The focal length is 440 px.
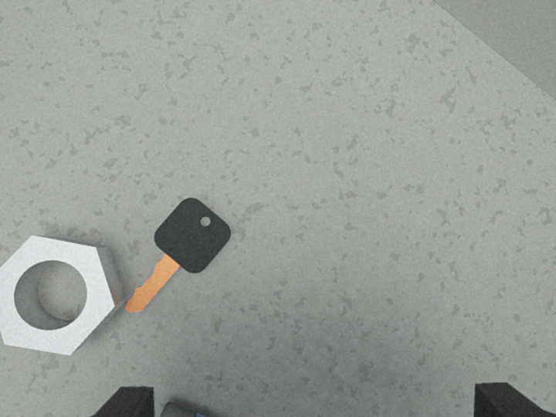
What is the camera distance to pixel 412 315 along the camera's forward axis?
19.3cm

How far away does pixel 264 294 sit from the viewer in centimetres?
18.5

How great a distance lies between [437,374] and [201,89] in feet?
0.525

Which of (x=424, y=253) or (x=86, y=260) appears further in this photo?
(x=424, y=253)

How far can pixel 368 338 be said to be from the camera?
0.189 metres

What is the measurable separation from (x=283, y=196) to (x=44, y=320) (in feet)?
0.342

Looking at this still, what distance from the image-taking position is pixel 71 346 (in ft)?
0.510

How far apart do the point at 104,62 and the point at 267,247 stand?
0.103 meters

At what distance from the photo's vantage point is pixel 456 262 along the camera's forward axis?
19.7cm

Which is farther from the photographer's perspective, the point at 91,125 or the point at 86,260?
the point at 91,125

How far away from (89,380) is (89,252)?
5.5 cm

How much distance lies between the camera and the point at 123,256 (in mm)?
180

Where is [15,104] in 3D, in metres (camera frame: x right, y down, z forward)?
(-0.106, -0.042, 0.179)

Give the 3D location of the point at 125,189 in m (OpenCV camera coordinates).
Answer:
(-0.063, -0.008, 0.182)

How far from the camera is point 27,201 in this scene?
0.579 ft

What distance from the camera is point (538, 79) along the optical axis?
1.041 m

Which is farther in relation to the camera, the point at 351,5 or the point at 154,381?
the point at 351,5
